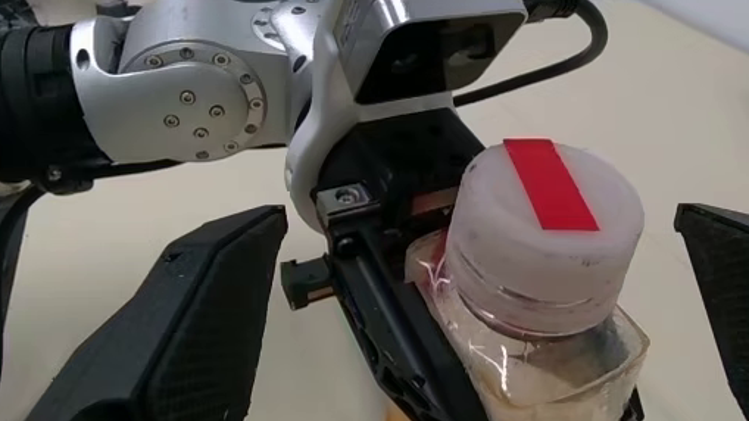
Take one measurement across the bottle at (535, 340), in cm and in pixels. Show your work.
Real size ≈ 4.9 cm
Edge pixels: (442, 327), (643, 356)
Size in the image = √((643 − 442)² + (356 − 327)²) = 203 px
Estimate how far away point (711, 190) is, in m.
0.448
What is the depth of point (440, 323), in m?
0.137
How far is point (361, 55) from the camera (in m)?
0.151
